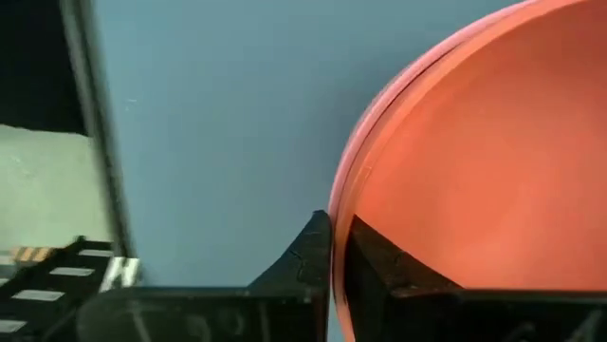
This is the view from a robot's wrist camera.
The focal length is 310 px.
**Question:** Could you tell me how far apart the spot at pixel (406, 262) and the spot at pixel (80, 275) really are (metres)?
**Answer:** 0.490 m

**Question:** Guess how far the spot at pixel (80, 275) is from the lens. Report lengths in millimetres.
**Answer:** 413 mm

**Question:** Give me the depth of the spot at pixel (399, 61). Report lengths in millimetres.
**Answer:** 159 mm

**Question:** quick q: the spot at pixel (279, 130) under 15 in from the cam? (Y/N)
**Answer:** Y

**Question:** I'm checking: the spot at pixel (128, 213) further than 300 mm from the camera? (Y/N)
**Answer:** N

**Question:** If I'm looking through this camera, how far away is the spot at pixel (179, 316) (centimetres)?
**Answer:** 3.6 cm

